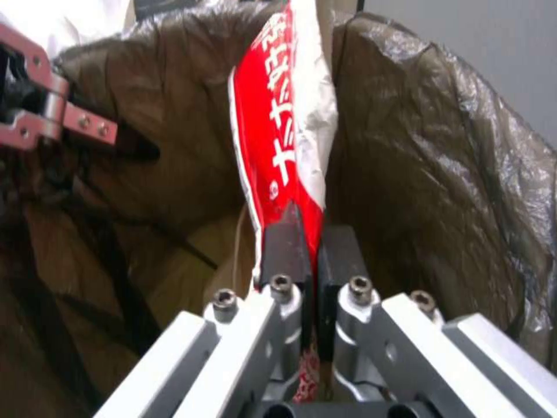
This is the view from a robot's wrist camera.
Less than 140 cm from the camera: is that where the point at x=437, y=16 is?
Yes

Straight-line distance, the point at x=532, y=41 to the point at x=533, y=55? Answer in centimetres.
1.8

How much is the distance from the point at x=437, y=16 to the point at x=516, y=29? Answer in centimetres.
14.2

